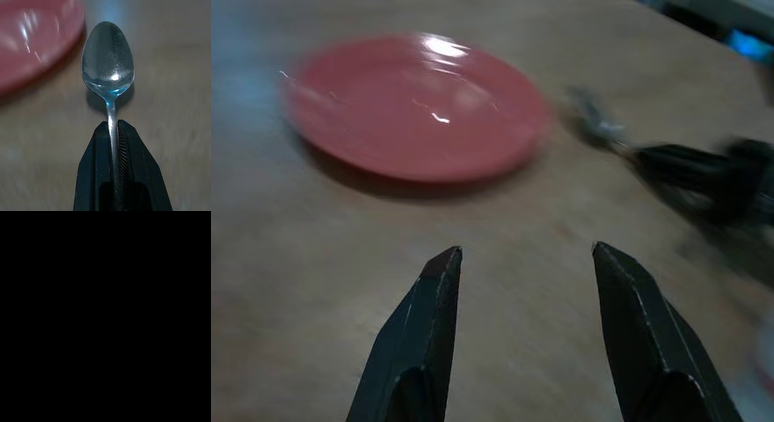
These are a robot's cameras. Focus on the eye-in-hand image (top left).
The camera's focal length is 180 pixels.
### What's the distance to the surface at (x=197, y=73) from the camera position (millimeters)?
The surface at (x=197, y=73) sits about 133 millimeters away.

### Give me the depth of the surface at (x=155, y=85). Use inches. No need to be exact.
It's 5 inches away.

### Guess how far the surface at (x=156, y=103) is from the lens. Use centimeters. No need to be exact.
The depth is 12 centimeters.

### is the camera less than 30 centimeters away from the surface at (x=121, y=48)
yep

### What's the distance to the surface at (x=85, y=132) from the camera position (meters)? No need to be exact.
It's roughly 0.11 meters from the lens.

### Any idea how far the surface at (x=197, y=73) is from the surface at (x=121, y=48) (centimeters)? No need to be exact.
Around 6 centimeters, point to point.

